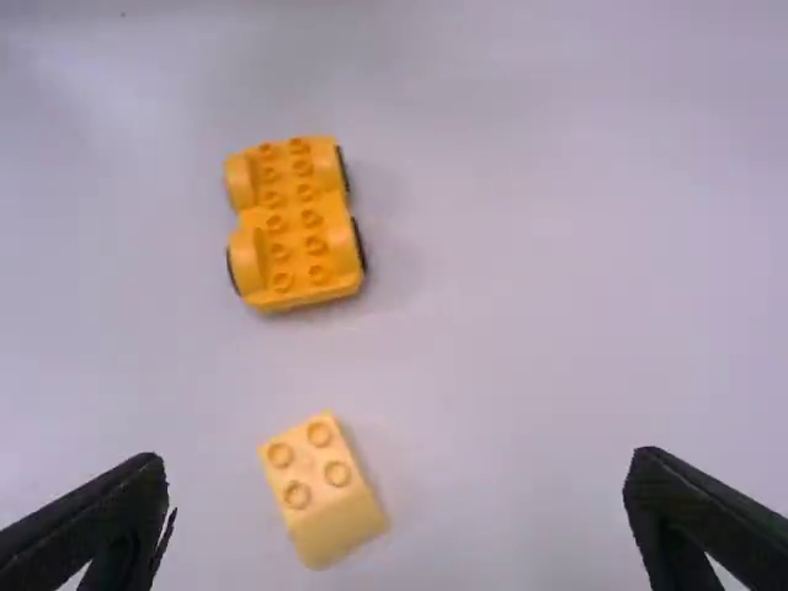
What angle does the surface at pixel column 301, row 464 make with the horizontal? Around 5 degrees
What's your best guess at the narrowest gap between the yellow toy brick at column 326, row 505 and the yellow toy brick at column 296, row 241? Around 2.1 inches
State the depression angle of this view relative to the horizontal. Around 62 degrees
